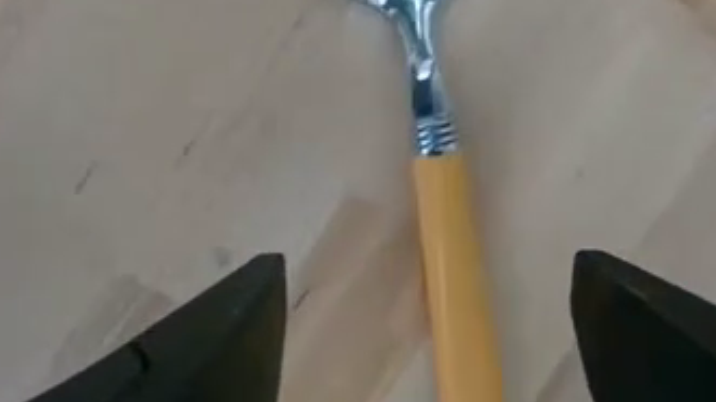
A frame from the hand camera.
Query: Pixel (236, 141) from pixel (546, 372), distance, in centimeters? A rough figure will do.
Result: 12 cm
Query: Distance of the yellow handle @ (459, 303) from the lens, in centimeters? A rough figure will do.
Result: 19 cm
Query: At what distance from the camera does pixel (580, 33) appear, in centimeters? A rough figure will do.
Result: 19 cm
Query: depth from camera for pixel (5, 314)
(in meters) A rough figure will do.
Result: 0.18 m
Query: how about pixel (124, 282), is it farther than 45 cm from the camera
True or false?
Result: false
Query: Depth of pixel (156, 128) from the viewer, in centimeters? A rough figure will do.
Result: 17 cm
